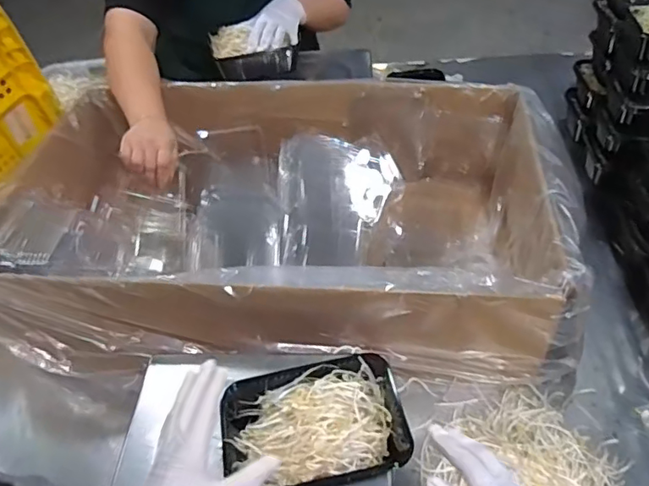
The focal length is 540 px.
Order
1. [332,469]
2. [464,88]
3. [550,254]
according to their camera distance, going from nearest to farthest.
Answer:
[332,469] < [550,254] < [464,88]

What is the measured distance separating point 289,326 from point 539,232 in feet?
1.079

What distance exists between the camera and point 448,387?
0.717 metres

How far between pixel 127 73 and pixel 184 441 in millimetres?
613

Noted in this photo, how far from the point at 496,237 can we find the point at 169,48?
2.417 ft

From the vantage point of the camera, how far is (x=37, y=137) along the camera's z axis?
0.865m

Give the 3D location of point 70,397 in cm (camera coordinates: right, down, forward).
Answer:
(-35.2, 21.5, 75.5)

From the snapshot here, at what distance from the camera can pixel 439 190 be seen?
3.152 ft

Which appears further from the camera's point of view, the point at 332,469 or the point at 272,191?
the point at 272,191

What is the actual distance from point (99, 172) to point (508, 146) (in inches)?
26.94

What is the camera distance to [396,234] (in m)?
0.847

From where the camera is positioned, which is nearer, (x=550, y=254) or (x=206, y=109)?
(x=550, y=254)

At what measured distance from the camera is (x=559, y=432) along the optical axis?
26.10 inches

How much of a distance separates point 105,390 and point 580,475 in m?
0.630

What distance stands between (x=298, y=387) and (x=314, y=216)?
1.099 feet

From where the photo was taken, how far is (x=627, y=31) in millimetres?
798

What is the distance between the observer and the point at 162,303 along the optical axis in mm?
642

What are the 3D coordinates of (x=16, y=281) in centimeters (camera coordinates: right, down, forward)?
(-36.6, 4.6, 64.8)

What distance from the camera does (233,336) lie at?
673mm

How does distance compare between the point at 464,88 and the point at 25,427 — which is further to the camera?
the point at 464,88

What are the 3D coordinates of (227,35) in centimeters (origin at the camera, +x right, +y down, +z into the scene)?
(-18.8, -40.5, 104.5)

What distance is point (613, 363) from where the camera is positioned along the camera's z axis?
0.735 metres

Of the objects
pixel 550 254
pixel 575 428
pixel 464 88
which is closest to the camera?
pixel 550 254
